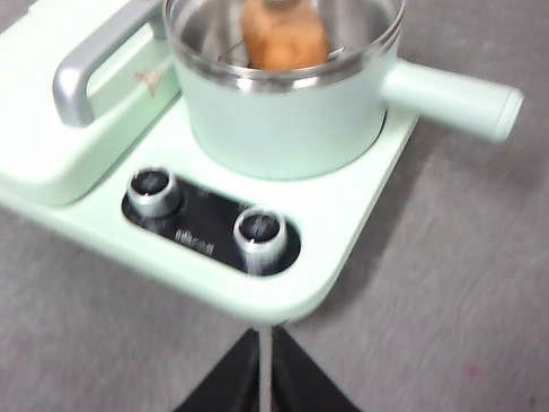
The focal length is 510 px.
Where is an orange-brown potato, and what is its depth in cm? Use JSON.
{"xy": [284, 35], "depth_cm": 33.0}
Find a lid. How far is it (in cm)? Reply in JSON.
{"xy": [362, 33], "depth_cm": 36.7}
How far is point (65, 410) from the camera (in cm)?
33.5
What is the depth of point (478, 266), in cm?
37.6
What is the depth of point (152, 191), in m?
0.342
